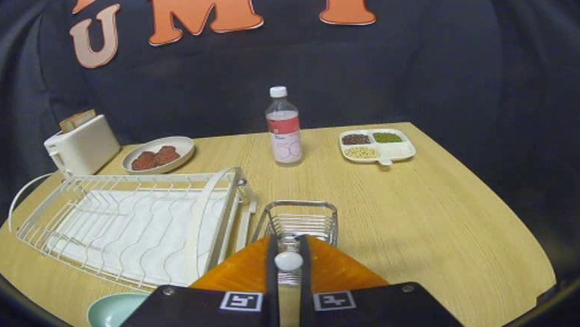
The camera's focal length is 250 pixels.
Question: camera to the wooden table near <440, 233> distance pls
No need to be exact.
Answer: 30 centimetres

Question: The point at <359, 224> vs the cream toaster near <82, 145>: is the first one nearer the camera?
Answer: yes

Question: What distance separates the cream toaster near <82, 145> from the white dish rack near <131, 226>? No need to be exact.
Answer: 34 centimetres

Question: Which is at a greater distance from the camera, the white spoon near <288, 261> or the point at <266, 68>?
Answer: the point at <266, 68>

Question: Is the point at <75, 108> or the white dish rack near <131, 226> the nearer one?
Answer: the white dish rack near <131, 226>

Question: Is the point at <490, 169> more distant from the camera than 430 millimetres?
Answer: yes

